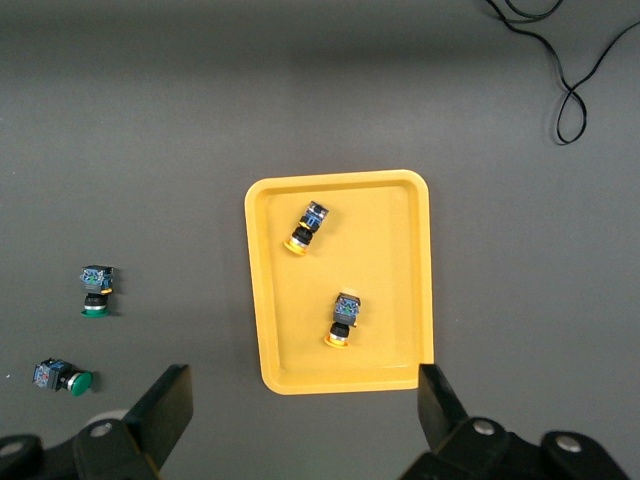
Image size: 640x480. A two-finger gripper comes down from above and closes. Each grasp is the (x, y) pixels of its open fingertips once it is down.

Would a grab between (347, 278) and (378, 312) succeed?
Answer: No

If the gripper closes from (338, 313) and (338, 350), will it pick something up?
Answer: No

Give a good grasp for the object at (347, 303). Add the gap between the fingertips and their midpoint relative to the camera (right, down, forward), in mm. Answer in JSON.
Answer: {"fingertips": [[326, 312], [361, 323]], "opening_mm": 58, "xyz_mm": [33, 120, 605]}

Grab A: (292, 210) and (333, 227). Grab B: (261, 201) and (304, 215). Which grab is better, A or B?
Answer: A

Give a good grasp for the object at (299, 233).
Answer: [[294, 217], [321, 235]]

